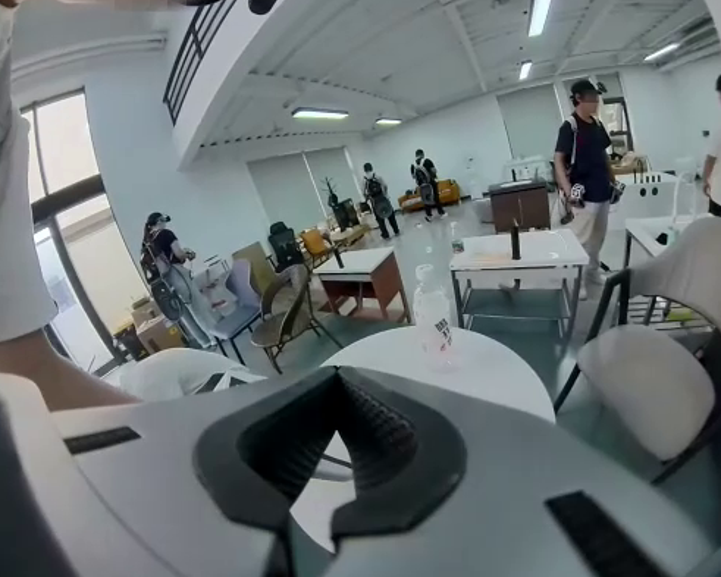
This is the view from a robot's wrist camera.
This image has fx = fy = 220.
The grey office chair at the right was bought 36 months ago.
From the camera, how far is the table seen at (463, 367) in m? 0.43 metres
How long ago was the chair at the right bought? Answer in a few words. 36 months ago
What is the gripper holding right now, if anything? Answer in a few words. Nothing
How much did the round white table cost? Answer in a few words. Can't tell from the photo
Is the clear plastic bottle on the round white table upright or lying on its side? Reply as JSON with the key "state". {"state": "upright"}
